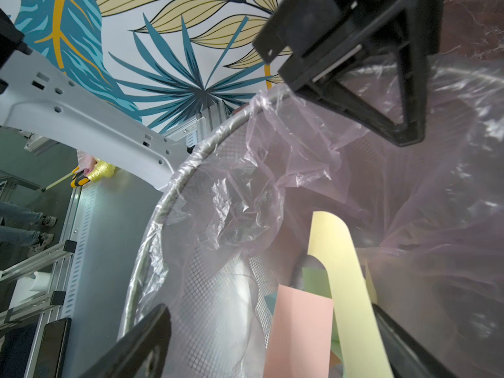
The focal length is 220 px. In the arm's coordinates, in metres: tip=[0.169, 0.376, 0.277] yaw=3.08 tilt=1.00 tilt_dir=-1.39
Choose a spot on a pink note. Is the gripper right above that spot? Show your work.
Pink note: at (298, 336)
Spot straight below the gripper: (312, 315)
Offset right in the image ~ -0.011 m
Offset up in the image ~ -0.015 m
Image right, in the arm's axes = (cos(yaw), sin(yaw)) = (cos(3.08), sin(3.08)) = (-0.998, 0.062)
Image up, in the arm's axes = (-sin(yaw), cos(yaw)) = (-0.062, -0.998)
Move = offset right * image right + offset up * image up = -0.011 * (-0.998, 0.062) + (-0.015) * (-0.062, -0.998) = (0.012, 0.014) m
New position = tip + move = (0.169, 0.376) + (0.012, 0.014) = (0.181, 0.390) m
Distance to move = sqrt(0.012**2 + 0.014**2) = 0.018 m
Lined up (within 0.02 m)? 0.018 < 0.02, so yes
